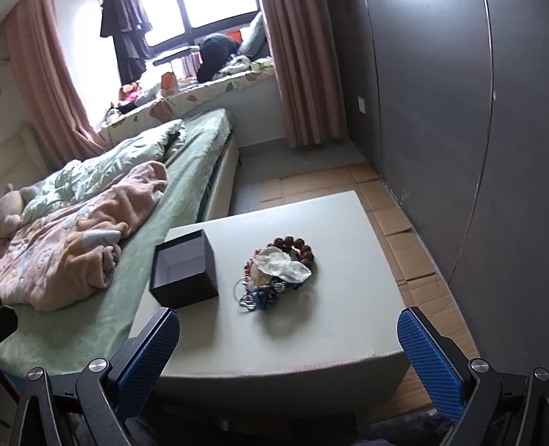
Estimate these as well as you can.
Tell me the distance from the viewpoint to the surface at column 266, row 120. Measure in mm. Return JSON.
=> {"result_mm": 1790}
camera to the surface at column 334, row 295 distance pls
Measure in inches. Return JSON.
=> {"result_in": 13.7}
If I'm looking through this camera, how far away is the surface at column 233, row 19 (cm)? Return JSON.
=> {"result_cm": 200.7}
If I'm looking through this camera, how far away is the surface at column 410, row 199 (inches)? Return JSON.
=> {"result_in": 38.2}
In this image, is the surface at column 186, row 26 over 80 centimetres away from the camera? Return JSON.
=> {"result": true}
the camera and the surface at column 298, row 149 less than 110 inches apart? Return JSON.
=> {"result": true}
